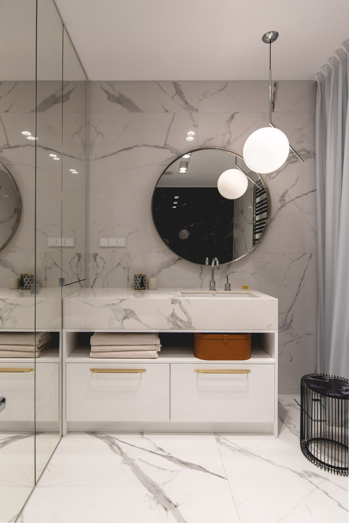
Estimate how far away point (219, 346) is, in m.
1.83
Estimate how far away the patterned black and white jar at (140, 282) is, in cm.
223.6
